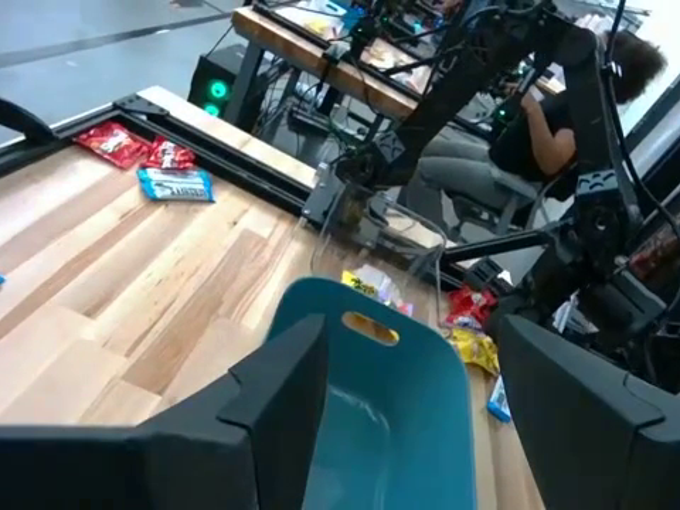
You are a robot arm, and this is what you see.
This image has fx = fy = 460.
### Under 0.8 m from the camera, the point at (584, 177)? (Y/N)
Y.

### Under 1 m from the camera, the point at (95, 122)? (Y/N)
Y.

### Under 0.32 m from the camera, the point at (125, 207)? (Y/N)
N.

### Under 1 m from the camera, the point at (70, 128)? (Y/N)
Y.

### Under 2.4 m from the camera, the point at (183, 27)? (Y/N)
N.

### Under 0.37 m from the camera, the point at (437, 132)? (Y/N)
N.

